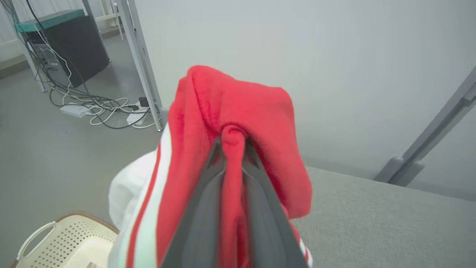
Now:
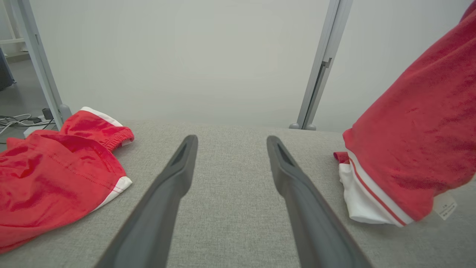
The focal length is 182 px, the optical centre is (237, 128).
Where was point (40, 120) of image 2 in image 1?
[137, 108]
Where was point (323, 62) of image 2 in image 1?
[464, 100]
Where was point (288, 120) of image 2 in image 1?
[391, 153]
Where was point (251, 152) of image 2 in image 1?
[382, 247]
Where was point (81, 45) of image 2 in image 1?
[182, 59]
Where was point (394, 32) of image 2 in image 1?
out of view
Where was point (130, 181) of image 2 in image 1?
out of view
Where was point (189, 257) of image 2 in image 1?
out of view
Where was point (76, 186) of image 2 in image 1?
out of view
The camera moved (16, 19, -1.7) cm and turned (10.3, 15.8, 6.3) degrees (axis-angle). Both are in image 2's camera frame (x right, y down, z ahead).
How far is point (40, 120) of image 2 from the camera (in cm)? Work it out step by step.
Same point in image 1: (137, 108)
Lens distortion: too large to triangulate
Depth by eye ≈ 97.8 cm
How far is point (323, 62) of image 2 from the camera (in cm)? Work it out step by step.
Same point in image 1: (464, 100)
Lens distortion: too large to triangulate
Depth by eye ≈ 64.5 cm
